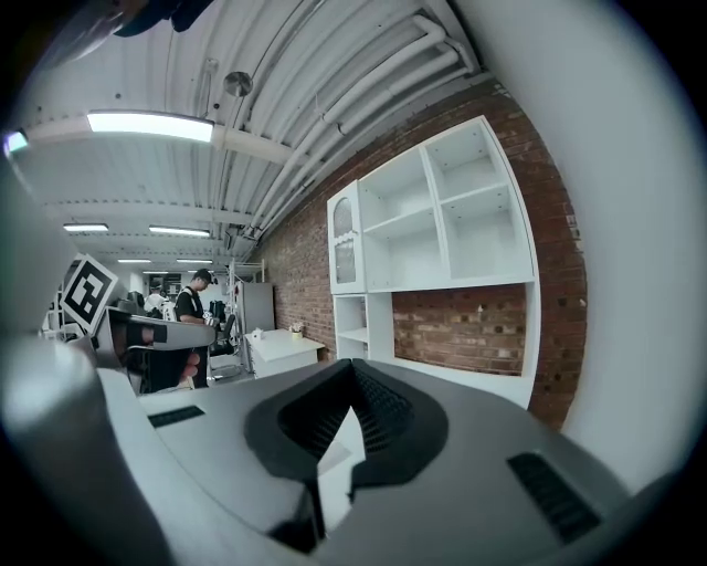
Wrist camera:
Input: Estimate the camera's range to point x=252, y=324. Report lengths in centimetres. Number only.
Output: 246.6
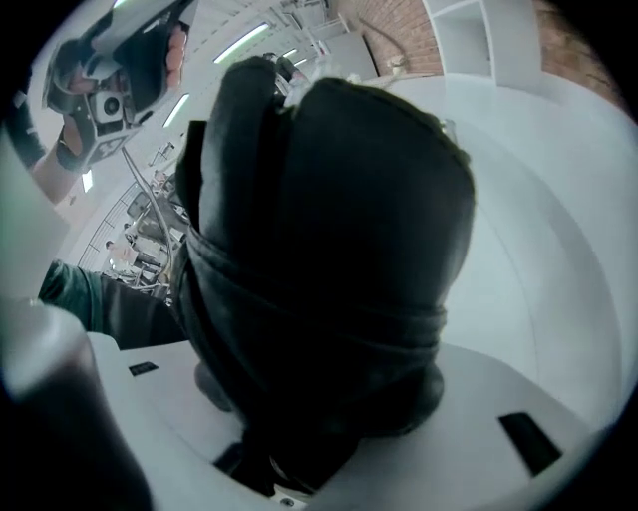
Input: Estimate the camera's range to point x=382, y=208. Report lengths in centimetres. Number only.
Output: 6.9
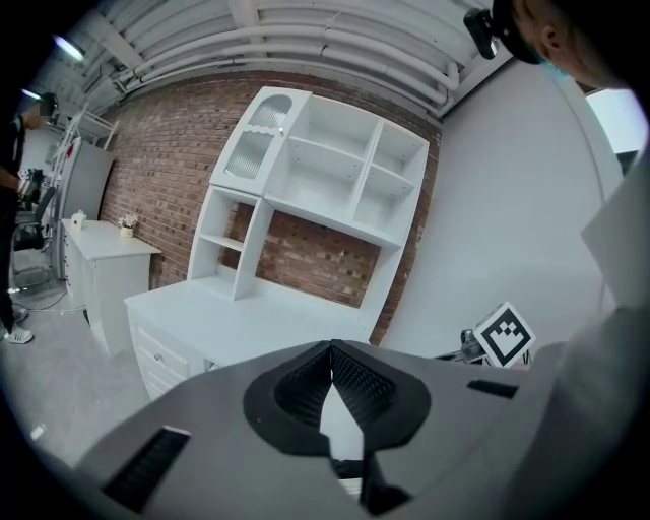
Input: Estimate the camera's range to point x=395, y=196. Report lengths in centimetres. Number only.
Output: 85.3
